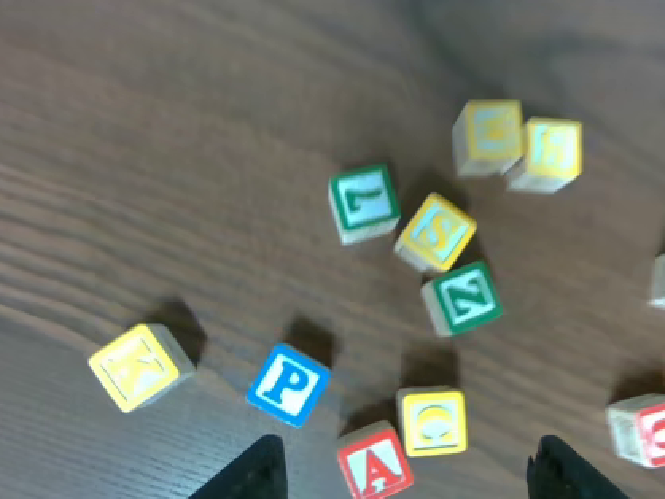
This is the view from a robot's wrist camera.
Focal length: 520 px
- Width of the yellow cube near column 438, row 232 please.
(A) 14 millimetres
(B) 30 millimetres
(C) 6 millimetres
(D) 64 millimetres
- (B) 30 millimetres
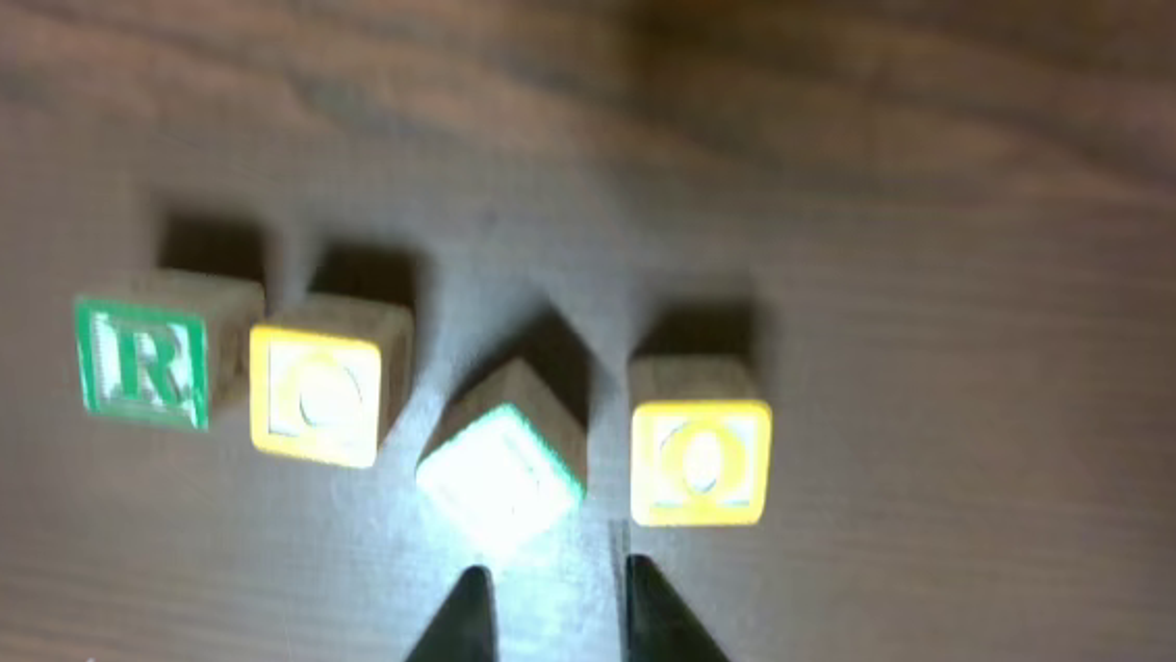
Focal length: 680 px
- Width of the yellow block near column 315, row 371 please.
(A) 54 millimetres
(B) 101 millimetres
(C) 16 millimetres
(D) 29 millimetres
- (D) 29 millimetres
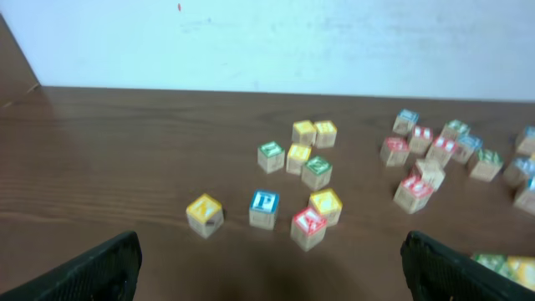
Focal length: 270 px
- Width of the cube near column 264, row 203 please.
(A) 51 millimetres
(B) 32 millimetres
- (B) 32 millimetres
